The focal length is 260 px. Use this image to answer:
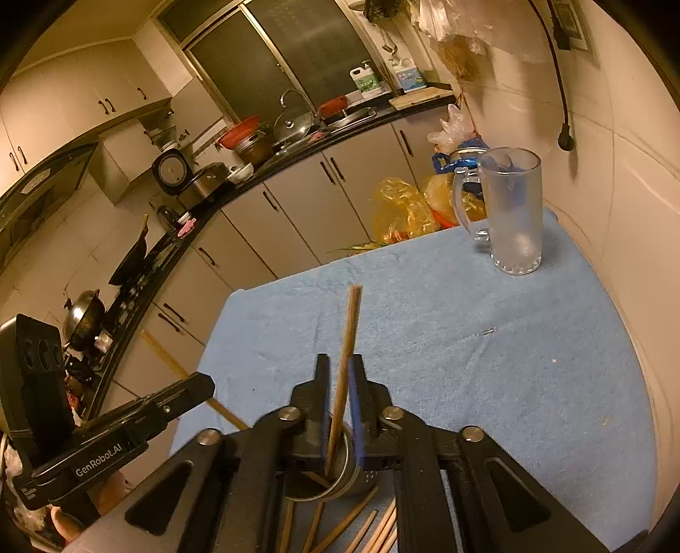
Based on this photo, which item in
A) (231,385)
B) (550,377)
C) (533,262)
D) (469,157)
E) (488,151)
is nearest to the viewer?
(550,377)

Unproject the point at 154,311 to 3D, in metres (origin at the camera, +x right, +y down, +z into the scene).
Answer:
(-0.767, 0.073, 0.918)

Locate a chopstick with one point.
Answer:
[347,353]

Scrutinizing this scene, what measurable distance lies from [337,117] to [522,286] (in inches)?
62.43

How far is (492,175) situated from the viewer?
0.215m

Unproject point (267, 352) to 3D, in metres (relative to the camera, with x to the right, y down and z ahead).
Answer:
(-0.110, 0.094, 0.410)

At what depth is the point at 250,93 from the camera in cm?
137.1

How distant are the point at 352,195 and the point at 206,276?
86.7cm

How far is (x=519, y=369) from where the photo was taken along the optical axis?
21.5 cm

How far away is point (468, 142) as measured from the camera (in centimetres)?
76.0

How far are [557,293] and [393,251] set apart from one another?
27.2 centimetres

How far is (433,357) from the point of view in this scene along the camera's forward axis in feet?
0.912

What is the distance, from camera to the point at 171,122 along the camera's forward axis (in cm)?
139.1

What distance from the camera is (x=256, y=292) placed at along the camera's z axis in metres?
0.551

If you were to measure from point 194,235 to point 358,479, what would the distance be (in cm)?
136.4

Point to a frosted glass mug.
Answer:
[510, 213]

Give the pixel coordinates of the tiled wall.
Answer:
(629, 192)

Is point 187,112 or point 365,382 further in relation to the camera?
point 187,112

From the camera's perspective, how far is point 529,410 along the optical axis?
0.600 ft

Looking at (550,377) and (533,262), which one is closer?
(550,377)
